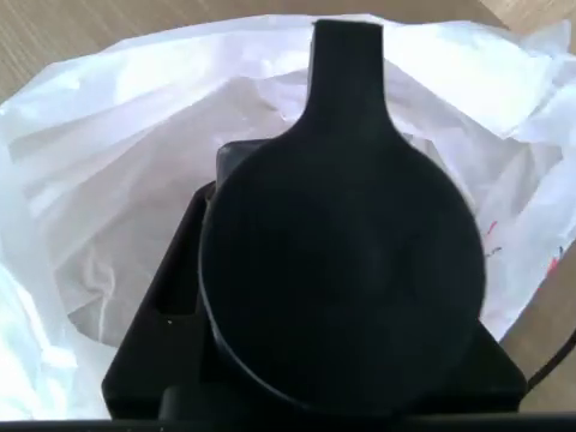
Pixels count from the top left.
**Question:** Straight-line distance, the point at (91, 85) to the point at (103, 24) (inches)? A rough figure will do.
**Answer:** 4 in

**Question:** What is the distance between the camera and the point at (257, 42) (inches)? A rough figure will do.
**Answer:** 7 in

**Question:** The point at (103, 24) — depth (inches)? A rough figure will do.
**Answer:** 10 in

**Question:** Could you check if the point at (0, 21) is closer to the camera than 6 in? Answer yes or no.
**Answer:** No

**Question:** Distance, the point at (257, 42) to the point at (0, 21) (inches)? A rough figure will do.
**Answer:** 7 in

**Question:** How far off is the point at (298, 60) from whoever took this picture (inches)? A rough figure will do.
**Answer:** 7 in

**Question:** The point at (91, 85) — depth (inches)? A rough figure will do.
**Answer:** 7 in

